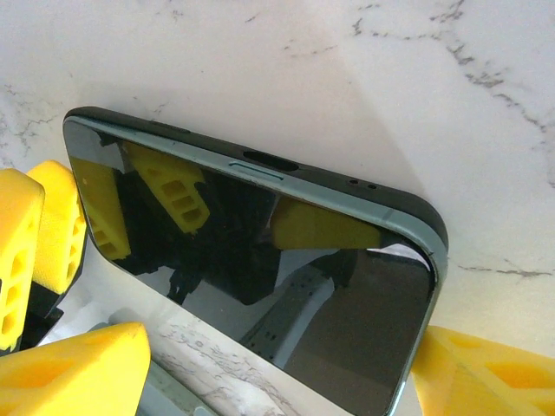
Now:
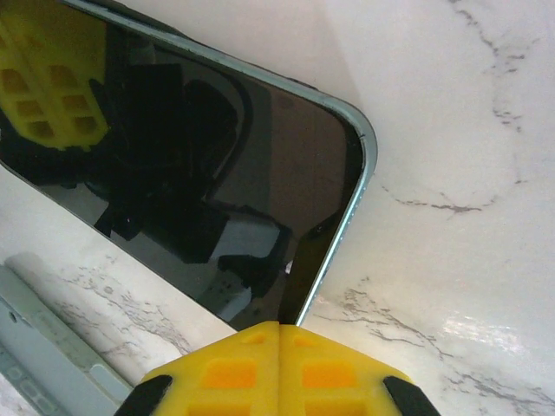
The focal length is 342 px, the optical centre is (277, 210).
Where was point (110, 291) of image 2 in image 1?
[201, 345]
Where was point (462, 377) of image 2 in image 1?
out of view
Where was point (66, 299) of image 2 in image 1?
[164, 350]
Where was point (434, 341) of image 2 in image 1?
hidden
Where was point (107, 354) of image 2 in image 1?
[205, 396]
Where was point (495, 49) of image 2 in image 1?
[542, 126]
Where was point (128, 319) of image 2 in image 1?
[220, 368]
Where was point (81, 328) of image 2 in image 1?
[179, 374]
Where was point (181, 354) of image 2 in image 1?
[271, 397]
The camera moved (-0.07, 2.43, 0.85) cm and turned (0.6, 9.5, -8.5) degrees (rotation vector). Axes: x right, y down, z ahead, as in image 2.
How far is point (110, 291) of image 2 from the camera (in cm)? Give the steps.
In image 1: (201, 345)
Lens distortion: small
Corrected for the turn = (201, 345) rotated by (-0.6, -9.5, 8.5) degrees = (117, 339)
Shift in y = 339 - 291 = 48 px
Pixels from centre = 339 - 210 = 129 px
Depth = (focal length · move down - pixels from centre · move ahead) / shift = (342 · 2.43 - 129 · 0.85) / 48 = (831.06 - 109.65) / 48 = 721.41 / 48 = 15.0 cm
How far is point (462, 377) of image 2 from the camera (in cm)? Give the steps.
In image 1: out of view, so can't triangulate
Depth ≈ 9.4 cm
